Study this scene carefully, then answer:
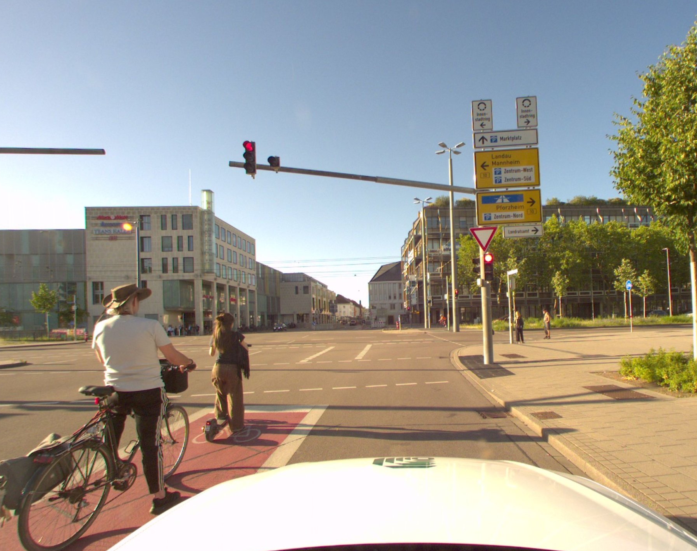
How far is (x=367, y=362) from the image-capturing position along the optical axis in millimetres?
12110

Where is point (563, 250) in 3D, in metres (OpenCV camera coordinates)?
(34.26, -4.06, 56.48)

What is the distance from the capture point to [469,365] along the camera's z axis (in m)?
10.5

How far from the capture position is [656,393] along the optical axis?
211 inches

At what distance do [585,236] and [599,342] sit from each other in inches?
1734

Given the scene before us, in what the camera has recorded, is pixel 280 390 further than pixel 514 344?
No

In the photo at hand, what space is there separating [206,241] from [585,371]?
66.1 metres

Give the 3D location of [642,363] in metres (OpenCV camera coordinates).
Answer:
(5.73, 1.65, 6.49)

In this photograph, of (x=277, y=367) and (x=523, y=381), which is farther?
(x=277, y=367)

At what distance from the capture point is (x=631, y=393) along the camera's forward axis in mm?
5512

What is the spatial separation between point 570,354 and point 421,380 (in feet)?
20.6

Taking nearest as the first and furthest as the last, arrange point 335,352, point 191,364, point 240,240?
point 191,364 → point 335,352 → point 240,240

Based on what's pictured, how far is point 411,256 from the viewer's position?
68390mm

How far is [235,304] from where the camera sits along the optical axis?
80.4 meters

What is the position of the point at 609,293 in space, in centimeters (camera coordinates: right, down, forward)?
(4378, 279, 5757)

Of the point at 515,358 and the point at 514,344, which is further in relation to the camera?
the point at 514,344

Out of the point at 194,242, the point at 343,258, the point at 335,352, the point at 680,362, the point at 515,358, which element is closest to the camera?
the point at 680,362

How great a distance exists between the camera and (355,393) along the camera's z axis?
7305 mm

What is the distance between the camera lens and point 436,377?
8.68 metres

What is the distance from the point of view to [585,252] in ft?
175

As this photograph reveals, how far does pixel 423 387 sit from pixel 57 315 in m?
71.1

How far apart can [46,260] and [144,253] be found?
49.3 ft

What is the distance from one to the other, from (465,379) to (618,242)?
58146mm
